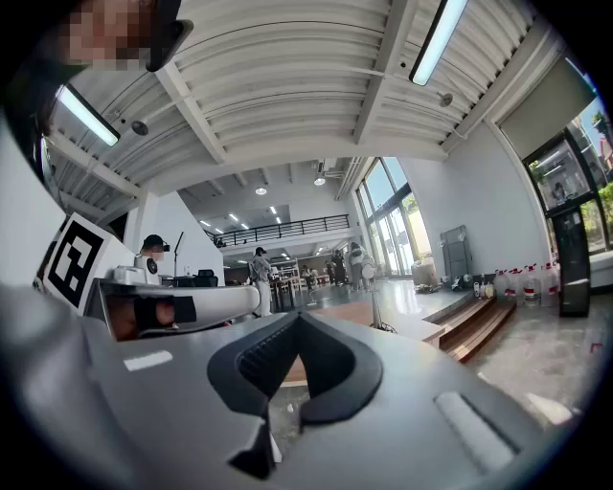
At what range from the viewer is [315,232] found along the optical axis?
23.664ft

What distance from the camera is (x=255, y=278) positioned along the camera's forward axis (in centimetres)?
305.8

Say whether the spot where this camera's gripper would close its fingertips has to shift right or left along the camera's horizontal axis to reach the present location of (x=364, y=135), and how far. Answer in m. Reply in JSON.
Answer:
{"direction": "right", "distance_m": 0.812}

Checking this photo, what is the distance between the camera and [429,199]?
102.21 inches

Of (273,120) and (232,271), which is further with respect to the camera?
(232,271)

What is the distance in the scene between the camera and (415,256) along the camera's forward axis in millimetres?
3548

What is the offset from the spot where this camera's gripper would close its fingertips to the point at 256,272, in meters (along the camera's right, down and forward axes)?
(-1.047, 0.636, 2.967)

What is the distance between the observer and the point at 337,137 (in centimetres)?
176.0

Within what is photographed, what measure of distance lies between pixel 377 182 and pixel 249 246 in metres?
6.523

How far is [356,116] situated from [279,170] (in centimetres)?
613.2

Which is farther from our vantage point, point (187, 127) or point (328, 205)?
point (328, 205)

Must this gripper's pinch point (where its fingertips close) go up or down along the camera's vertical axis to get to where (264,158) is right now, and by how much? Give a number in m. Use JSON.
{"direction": "up", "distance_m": 1.149}

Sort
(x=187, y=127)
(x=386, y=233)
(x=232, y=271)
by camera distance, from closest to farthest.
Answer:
(x=187, y=127) → (x=386, y=233) → (x=232, y=271)

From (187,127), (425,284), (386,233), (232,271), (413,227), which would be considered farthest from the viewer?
(232,271)

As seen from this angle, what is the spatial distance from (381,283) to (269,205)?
6.304 meters

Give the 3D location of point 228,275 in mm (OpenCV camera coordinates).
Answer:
(-4009, 1809, 7084)

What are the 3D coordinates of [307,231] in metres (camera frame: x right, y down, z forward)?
(0.203, -0.512, 7.277)

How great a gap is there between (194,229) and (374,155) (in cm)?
488.5

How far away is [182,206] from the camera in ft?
10.712

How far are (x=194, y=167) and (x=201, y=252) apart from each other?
3114mm

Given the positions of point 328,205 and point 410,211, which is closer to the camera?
point 410,211

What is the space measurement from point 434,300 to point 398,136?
2.801 m

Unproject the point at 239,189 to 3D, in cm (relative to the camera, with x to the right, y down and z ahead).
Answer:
(-354.3, -284.5, 740.0)

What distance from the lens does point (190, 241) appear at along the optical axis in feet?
11.092

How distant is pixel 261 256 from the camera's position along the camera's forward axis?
329.2 centimetres

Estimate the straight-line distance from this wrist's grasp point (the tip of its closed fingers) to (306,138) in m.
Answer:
2.199

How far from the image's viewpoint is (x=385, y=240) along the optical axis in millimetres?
5083
